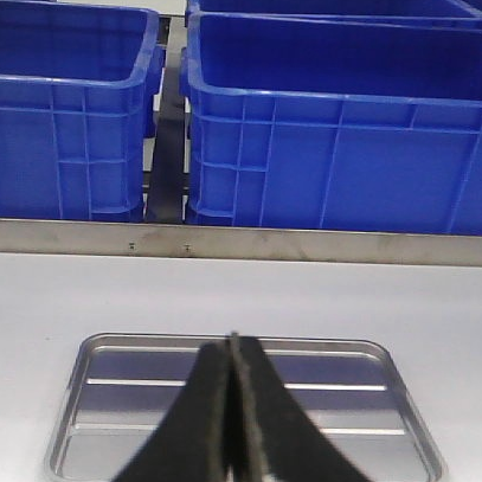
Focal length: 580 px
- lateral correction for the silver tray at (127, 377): Left
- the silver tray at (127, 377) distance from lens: 42.0 cm
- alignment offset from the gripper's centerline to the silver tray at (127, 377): Left 7.2 cm, down 17.9 cm
